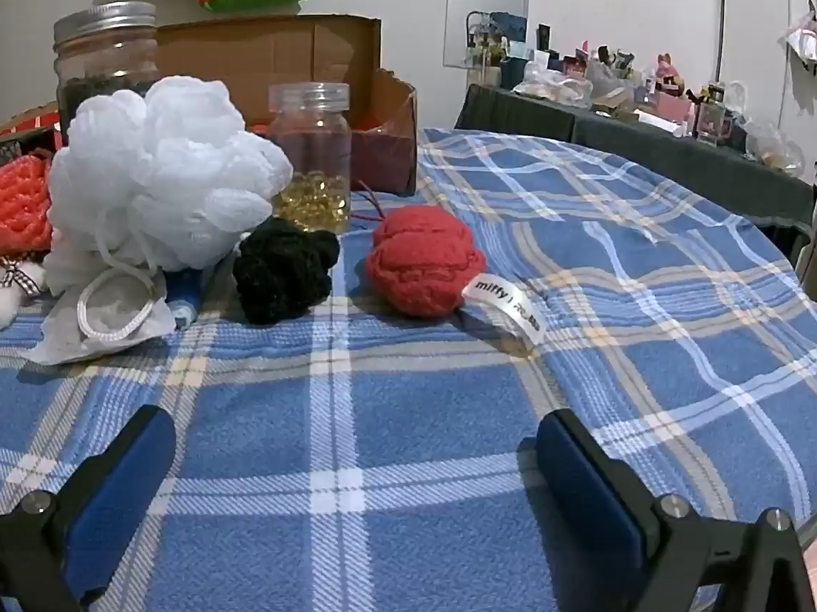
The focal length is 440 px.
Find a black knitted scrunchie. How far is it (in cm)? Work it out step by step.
Location: (282, 268)
Endpoints: (269, 323), (296, 227)
Apparent size = sqrt((296 - 269)^2 + (323 - 227)^2) = 100 px
Physical size: about 3.5 cm
Distance from the camera = focal length * physical size / apparent size = 440 * 3.5 / 100 = 15.4 cm
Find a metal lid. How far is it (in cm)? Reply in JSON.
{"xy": [112, 15], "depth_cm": 14.7}
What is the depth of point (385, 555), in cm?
7.9
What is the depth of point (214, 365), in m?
0.13
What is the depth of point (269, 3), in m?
1.05
